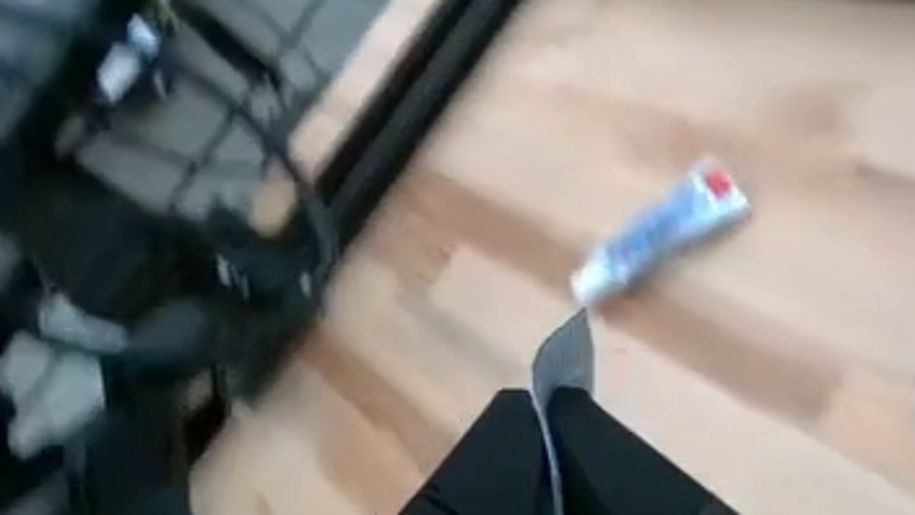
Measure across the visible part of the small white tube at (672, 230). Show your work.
Actual span ≈ 10.2 cm
Edges: (583, 303), (732, 181)
Apparent span = √((732 - 583)² + (303 - 181)²) = 193 px
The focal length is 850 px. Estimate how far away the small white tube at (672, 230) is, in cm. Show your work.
Distance from the camera = focal length × actual span / apparent span = 850 × 10.2 / 193 = 44.9 cm
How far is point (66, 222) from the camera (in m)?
0.52
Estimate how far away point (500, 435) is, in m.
0.09
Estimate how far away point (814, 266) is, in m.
0.40
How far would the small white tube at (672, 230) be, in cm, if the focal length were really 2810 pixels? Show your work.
Distance from the camera = focal length × actual span / apparent span = 2810 × 10.2 / 193 = 148.5 cm
